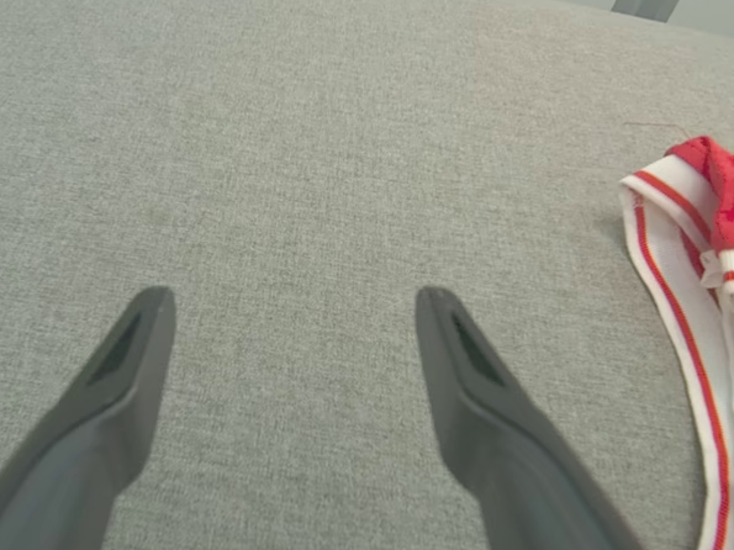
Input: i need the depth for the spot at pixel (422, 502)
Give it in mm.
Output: 176 mm
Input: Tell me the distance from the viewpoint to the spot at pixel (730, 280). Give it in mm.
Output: 211 mm
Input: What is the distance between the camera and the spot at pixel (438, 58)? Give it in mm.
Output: 334 mm
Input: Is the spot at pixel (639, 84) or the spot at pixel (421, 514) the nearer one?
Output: The spot at pixel (421, 514)
